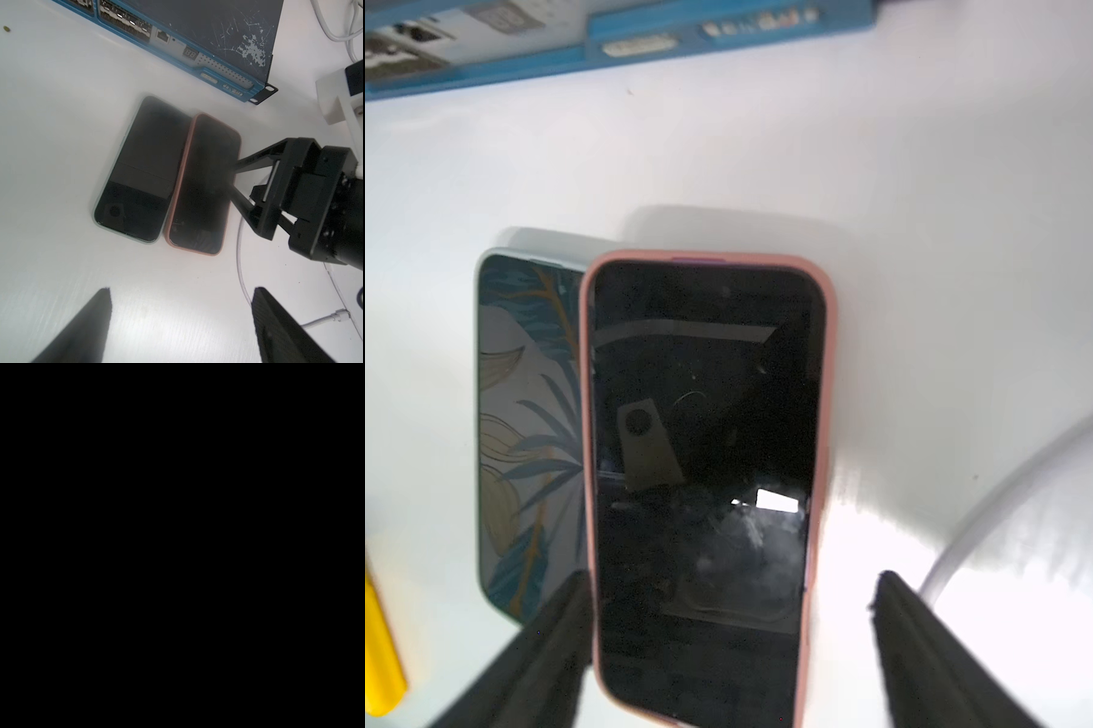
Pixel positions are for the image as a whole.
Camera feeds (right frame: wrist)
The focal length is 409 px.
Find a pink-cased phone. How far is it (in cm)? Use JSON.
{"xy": [707, 410], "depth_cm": 11.8}
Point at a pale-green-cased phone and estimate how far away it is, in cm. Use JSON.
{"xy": [525, 410], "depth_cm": 15.6}
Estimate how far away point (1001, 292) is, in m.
0.097
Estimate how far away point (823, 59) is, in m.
0.106
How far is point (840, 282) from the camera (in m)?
0.113
